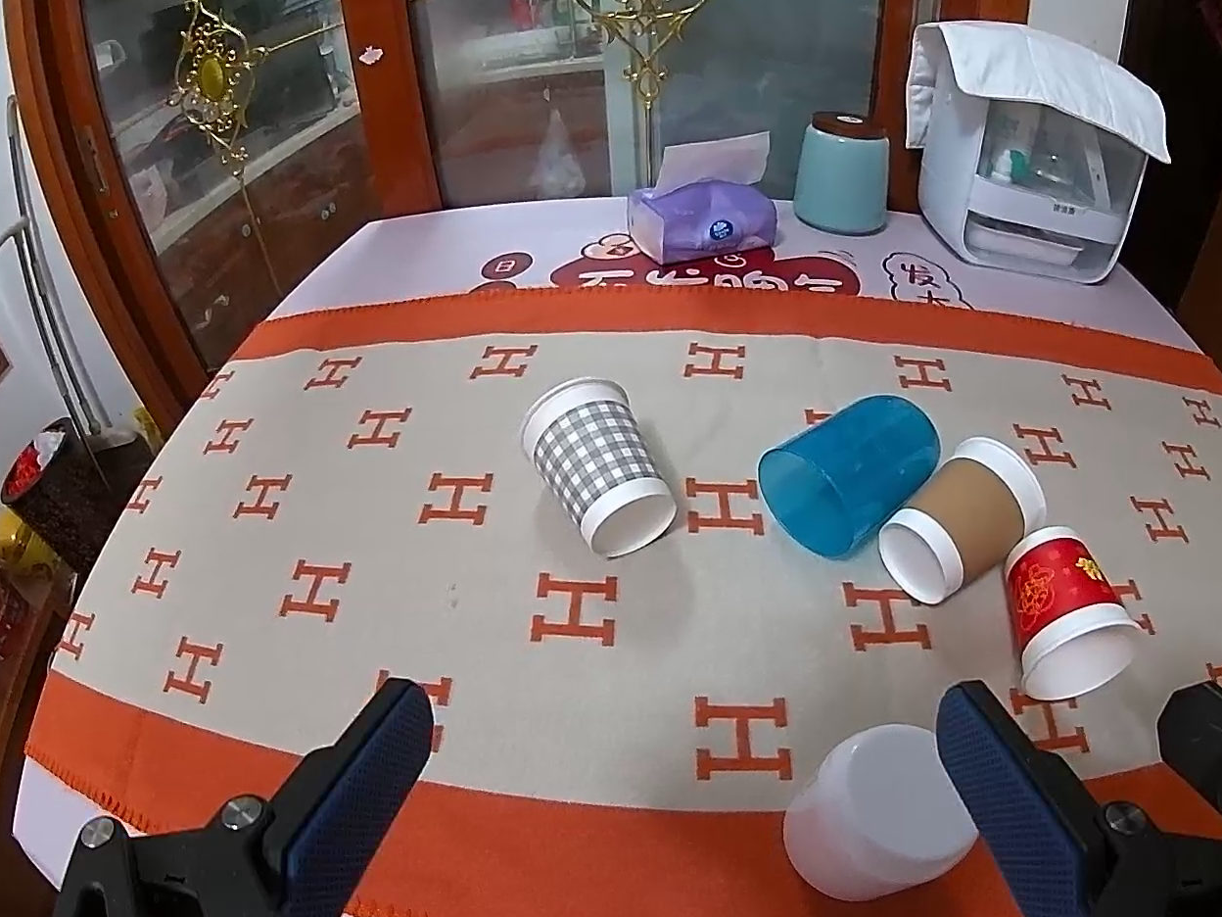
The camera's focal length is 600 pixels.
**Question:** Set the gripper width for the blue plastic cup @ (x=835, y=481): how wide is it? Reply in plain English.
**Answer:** The blue plastic cup @ (x=835, y=481): about 6.6 cm.

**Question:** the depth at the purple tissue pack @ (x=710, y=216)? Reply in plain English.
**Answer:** It's 55.3 cm away.

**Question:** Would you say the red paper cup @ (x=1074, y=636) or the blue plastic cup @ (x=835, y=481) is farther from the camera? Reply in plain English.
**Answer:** The farther one is the blue plastic cup.

